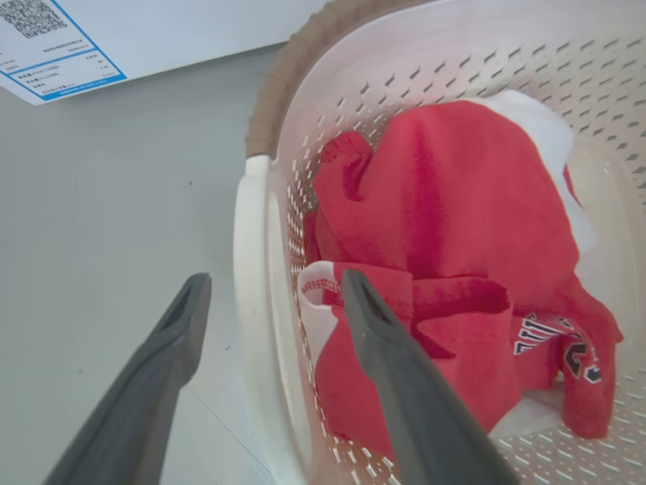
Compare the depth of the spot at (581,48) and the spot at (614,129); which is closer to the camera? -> the spot at (581,48)
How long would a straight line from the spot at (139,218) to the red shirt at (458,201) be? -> 8.8 inches
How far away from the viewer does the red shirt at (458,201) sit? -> 6.3 inches
